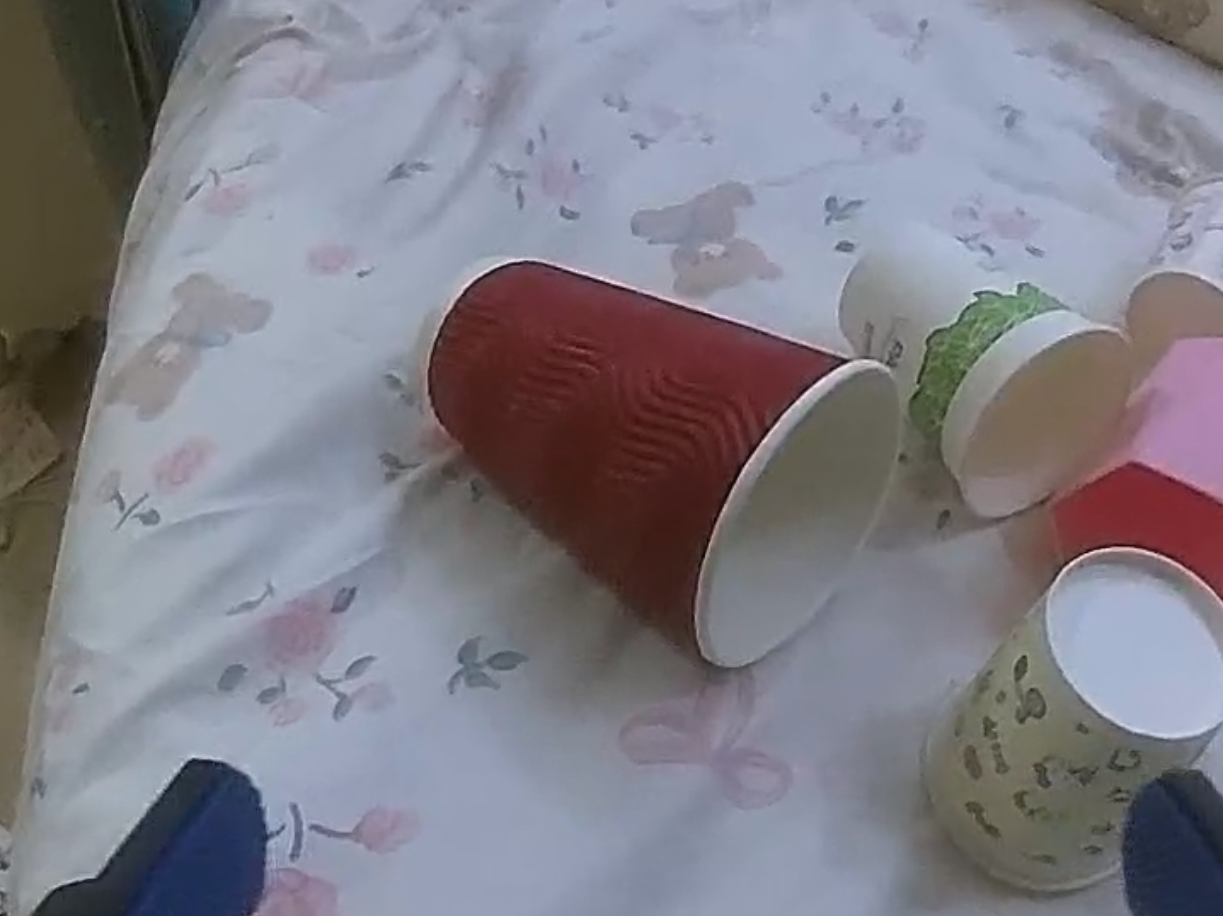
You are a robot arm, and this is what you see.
Switching this landscape shot to portrait by rotating it 90 degrees to the right, is the white cup at <1114, 681> below or above the red cup at <707, 467>? Return JSON. Answer: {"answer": "below"}
Suppose the frame were flipped horizontally; would the red cup at <707, 467> then be leftward of the pink cup at <1191, 482>? Return JSON. Answer: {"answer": "no"}
